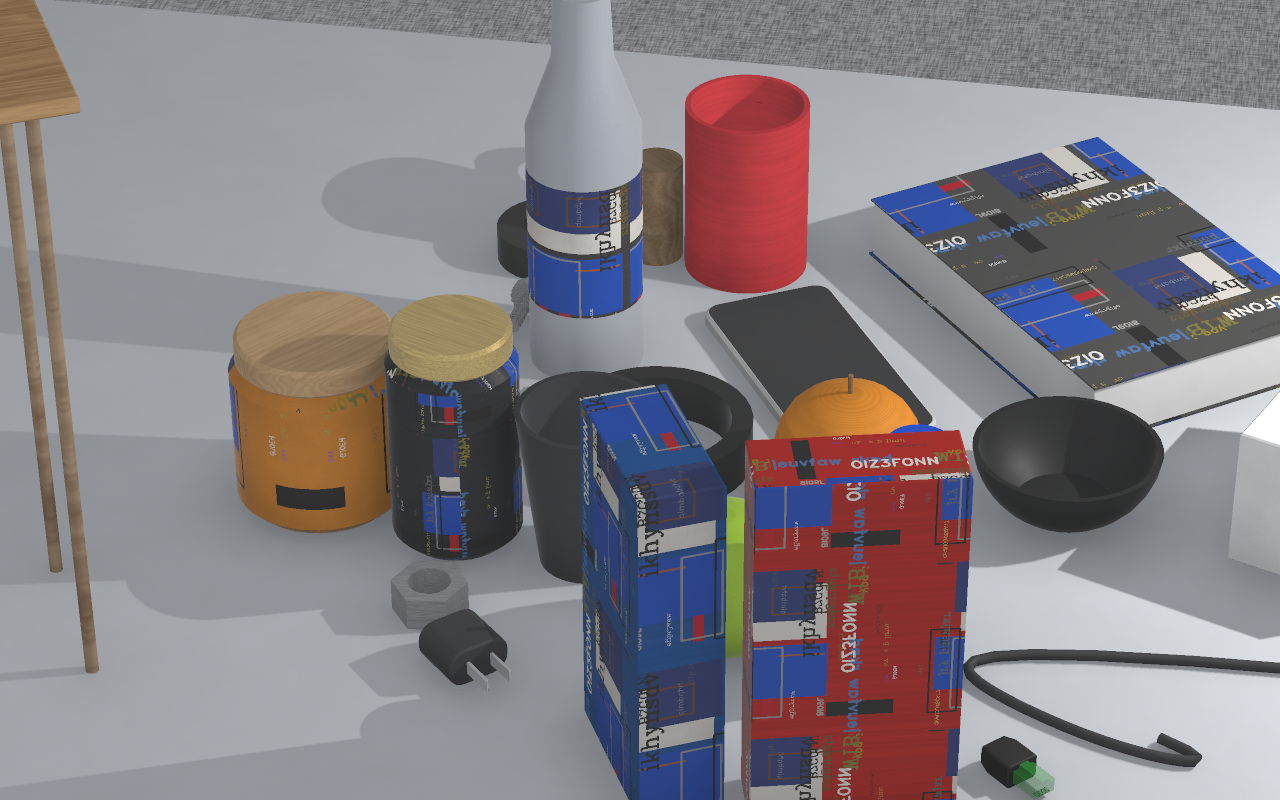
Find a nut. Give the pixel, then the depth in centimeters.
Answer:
(428, 592), 173.1 centimeters

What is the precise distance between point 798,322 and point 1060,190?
177 mm

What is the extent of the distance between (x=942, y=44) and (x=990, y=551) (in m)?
2.356

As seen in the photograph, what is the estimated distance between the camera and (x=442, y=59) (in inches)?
86.61

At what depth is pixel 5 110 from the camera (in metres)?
1.509

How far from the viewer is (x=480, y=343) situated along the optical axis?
1.701 meters

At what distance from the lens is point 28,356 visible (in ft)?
5.524

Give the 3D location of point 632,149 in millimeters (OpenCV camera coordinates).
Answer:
(-4, -127, 1831)

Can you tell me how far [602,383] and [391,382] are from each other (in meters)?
0.104

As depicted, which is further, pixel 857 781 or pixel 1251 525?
pixel 1251 525

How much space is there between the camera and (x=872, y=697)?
1.549 m

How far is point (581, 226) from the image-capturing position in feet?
6.036

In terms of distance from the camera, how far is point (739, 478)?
1.809m

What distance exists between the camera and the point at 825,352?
1.900m

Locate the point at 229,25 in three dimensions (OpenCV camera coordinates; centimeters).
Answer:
(-25.5, -23.2, 223.9)

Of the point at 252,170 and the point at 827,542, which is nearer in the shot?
the point at 827,542

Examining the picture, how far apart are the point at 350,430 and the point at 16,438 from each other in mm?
209
